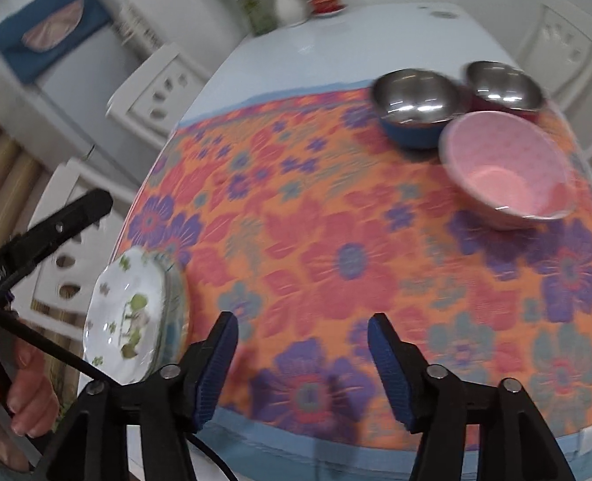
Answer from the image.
From where this photo was taken, how far away is the point at (364, 438)?
[A] 344 mm
[B] 1272 mm
[C] 179 mm
[D] 662 mm
-> C
I need to know: is the point at (295, 287) over 120 mm from the camera?
[A] Yes
[B] No
-> A
Work out whether the point at (328, 264) or the point at (476, 359) is the more distant one.
[A] the point at (476, 359)
[B] the point at (328, 264)
-> B
I want to know how far the point at (469, 236) is from the camera.
[A] 118 mm
[B] 226 mm
-> B
